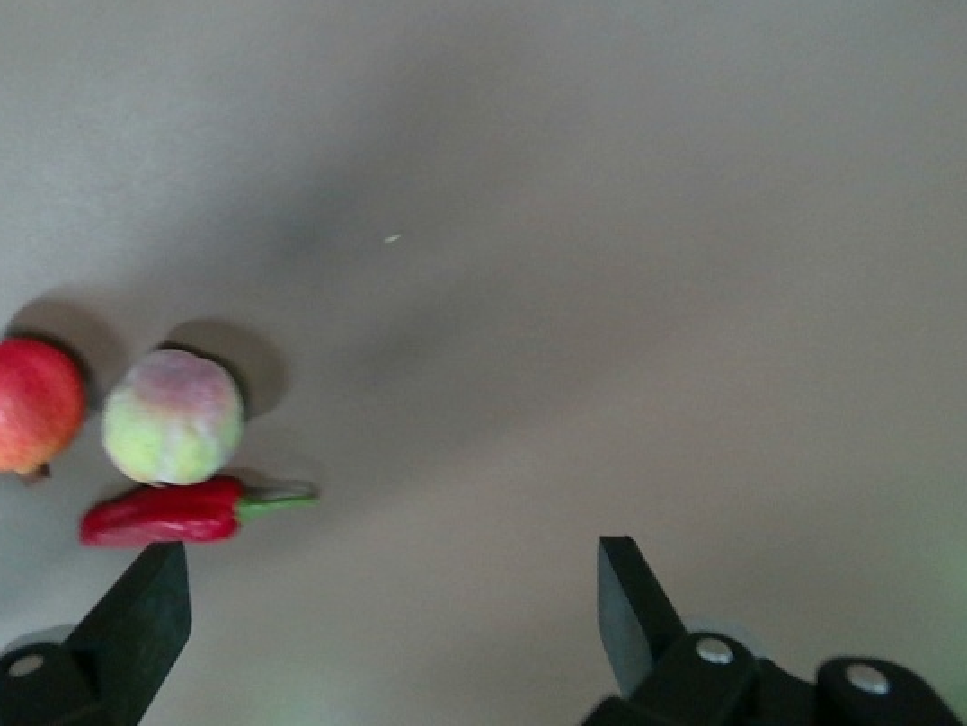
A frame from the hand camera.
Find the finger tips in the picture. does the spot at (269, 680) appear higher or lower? The spot at (269, 680) is lower in the picture.
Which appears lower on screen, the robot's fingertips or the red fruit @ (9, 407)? In the image, the robot's fingertips appear lower than the red fruit @ (9, 407).
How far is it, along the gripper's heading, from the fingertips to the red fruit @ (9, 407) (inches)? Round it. Approximately 9 in.
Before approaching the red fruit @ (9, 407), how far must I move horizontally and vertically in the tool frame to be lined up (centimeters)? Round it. You'd move 23 cm left and 3 cm down.
